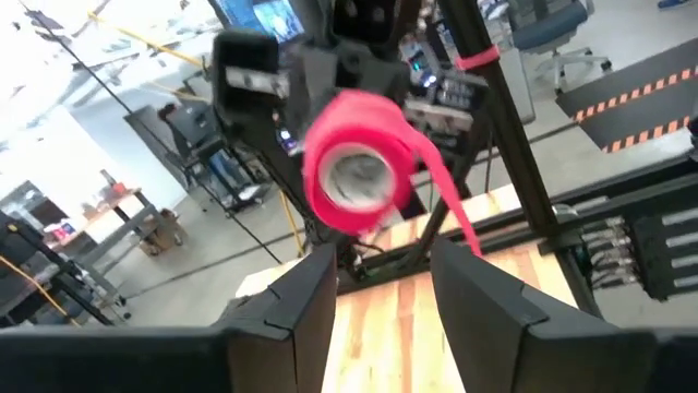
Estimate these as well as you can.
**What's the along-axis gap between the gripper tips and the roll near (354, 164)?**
roughly 4.4 cm

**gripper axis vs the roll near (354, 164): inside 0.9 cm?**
nope

